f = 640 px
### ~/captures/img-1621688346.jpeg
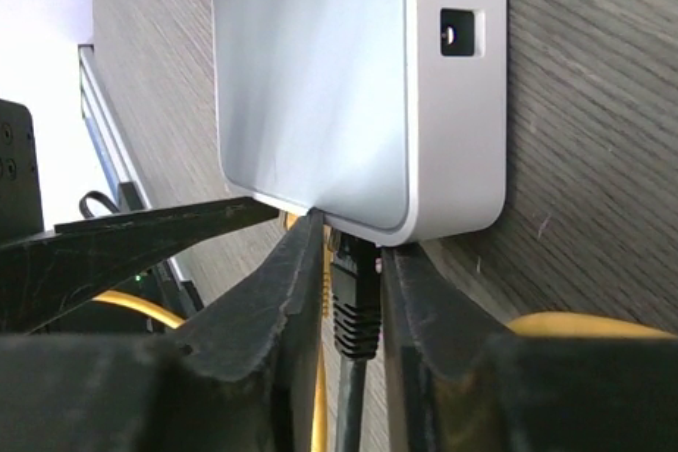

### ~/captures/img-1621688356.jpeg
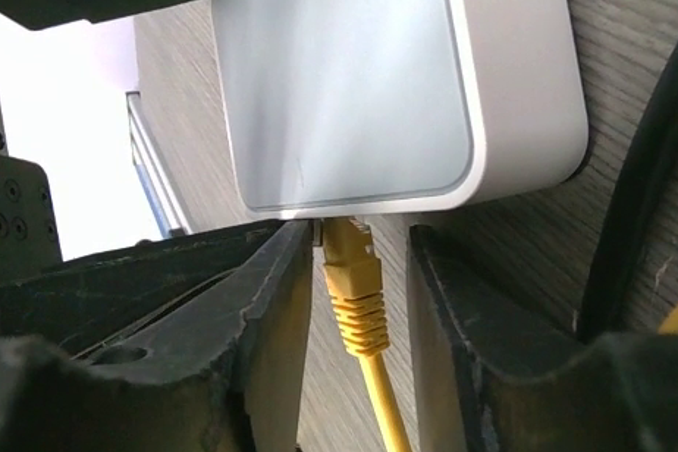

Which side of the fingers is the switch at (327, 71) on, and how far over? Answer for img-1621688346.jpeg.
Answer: left: 0.2 inches
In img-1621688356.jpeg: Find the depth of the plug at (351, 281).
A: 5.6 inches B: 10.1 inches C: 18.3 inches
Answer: A
